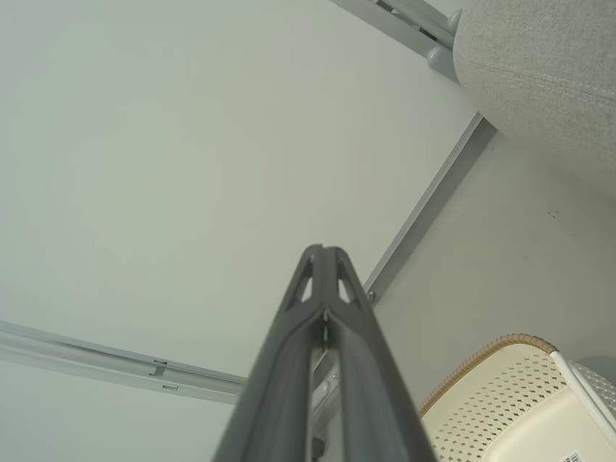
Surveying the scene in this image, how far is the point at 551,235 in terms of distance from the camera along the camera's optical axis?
55.2 cm

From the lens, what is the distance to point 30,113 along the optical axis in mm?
643

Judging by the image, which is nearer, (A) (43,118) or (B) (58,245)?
(A) (43,118)

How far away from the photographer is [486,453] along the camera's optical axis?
0.49 metres

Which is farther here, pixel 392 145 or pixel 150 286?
pixel 150 286

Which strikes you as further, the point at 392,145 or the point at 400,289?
the point at 400,289

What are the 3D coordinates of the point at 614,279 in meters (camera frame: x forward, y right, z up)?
(0.446, 0.394, -0.063)

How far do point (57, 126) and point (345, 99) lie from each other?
1.779 feet

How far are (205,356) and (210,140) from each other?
61.0 cm

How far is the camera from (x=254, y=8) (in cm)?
58.7

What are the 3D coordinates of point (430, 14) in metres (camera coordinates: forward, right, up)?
(0.599, 0.210, 0.371)

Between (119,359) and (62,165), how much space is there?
459 mm

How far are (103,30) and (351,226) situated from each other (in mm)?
596

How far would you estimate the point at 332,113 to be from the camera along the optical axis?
2.237ft

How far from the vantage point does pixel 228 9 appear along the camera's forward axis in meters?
0.59

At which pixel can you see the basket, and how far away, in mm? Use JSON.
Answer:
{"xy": [524, 417], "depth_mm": 462}

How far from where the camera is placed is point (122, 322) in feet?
3.00

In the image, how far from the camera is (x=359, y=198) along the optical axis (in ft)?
2.56
